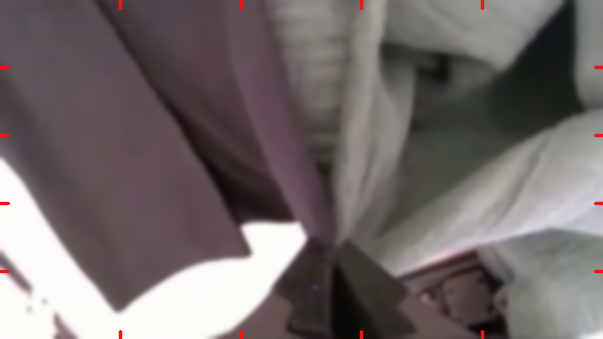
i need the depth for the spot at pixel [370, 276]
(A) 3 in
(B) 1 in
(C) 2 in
(A)
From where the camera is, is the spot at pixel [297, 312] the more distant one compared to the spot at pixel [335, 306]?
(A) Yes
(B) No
(B)
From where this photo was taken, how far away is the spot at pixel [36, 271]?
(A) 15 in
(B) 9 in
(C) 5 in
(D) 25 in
(A)
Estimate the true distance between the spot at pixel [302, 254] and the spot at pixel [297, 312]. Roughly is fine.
1 in
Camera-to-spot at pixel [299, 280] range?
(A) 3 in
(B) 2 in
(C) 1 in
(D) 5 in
(A)
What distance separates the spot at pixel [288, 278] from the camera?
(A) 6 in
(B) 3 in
(B)
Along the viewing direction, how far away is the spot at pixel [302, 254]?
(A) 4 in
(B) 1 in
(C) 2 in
(A)
